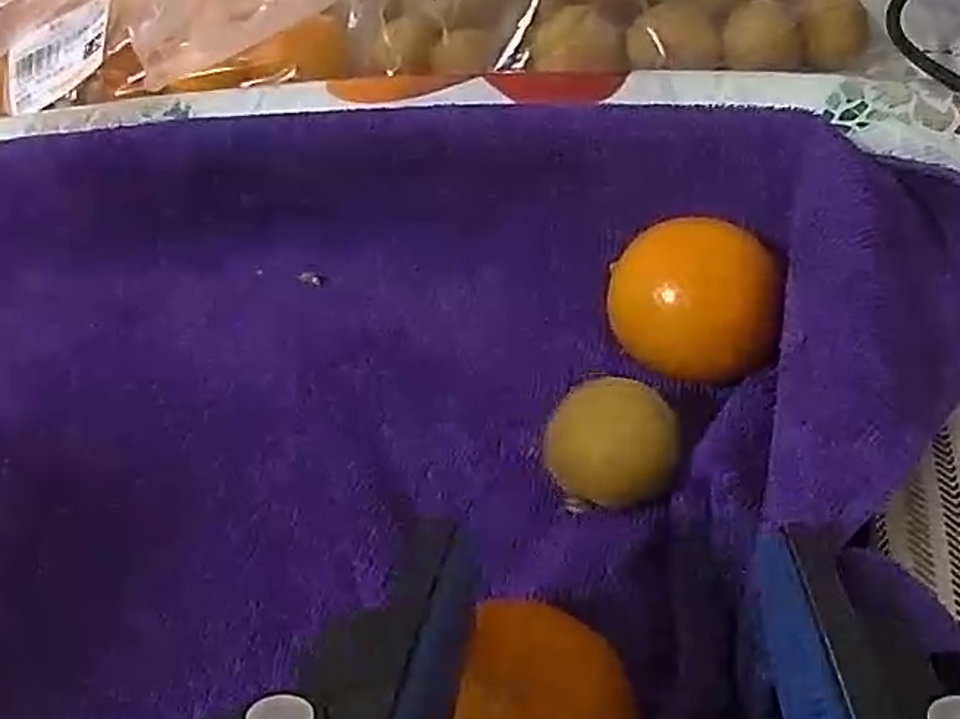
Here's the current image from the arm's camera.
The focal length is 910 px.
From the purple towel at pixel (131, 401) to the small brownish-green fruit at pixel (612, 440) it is 0.119 m.
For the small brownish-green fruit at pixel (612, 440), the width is 0.024 m.
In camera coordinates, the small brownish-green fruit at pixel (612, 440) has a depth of 0.155 m.
